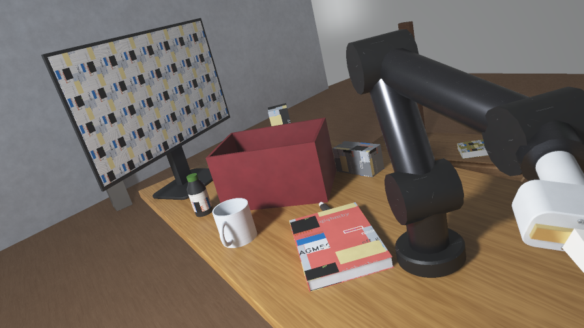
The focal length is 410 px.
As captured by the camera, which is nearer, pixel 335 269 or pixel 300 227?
pixel 335 269

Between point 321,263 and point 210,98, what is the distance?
921mm

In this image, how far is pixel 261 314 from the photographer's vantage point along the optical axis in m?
0.773

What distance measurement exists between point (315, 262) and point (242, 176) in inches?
14.88

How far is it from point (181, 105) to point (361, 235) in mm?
830

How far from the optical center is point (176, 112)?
1380 millimetres

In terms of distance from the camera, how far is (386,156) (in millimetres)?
1264

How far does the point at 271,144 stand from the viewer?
1256 mm

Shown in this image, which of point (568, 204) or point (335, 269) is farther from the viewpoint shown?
point (335, 269)

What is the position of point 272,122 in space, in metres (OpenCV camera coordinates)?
(-0.066, -0.137, 1.368)

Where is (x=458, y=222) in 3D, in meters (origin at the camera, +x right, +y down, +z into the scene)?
(0.347, 0.123, 0.858)

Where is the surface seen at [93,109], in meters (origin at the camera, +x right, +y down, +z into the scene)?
(-0.539, -0.149, 1.119)

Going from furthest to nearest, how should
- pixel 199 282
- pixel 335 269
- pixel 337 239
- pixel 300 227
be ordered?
1. pixel 199 282
2. pixel 300 227
3. pixel 337 239
4. pixel 335 269

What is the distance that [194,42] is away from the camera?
4.777ft

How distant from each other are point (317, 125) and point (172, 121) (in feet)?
1.633

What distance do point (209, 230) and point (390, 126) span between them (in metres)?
0.585

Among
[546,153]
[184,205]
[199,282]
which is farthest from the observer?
[199,282]

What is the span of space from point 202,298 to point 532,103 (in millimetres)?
2165

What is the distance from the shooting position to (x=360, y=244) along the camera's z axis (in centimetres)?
82.4

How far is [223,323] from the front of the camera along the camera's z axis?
2109 millimetres

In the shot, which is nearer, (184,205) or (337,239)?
(337,239)

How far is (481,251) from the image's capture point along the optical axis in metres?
0.759

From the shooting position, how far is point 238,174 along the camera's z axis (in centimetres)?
109.8
